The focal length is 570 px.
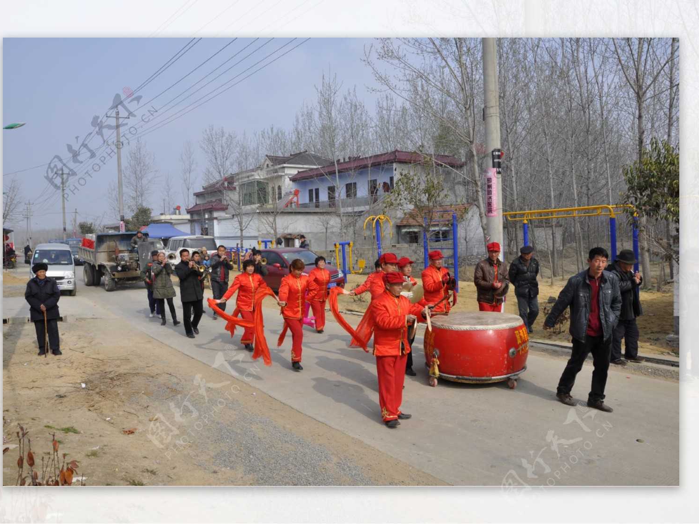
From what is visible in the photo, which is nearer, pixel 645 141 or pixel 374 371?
pixel 374 371

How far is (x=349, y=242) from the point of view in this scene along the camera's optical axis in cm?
2066

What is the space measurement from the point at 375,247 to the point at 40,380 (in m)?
17.3

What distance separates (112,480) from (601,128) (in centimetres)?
2155

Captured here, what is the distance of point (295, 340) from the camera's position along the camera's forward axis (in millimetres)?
8910

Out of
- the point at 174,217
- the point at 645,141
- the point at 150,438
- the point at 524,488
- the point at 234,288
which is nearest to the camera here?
the point at 524,488

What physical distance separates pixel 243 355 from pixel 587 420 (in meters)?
5.89

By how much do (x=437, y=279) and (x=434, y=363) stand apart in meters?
1.57

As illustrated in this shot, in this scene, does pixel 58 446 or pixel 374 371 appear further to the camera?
pixel 374 371

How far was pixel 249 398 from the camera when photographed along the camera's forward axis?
7606 mm

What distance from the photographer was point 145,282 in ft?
46.0

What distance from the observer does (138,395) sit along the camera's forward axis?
7583mm

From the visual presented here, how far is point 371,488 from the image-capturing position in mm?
4921

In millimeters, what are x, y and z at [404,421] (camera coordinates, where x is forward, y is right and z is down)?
(6518, 627, 1830)

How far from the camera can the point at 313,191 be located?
117 feet

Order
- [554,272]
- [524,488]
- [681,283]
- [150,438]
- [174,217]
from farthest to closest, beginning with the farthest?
[174,217], [554,272], [681,283], [150,438], [524,488]

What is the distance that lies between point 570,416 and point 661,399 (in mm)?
1409

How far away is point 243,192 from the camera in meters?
29.9

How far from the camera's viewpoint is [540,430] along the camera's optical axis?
6.11m

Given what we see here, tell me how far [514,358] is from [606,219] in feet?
75.5

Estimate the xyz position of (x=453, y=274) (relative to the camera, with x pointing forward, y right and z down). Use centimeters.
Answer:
(1819, 331, 41)

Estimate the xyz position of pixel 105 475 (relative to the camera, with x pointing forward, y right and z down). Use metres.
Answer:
(5.11, -2.21, 1.94)
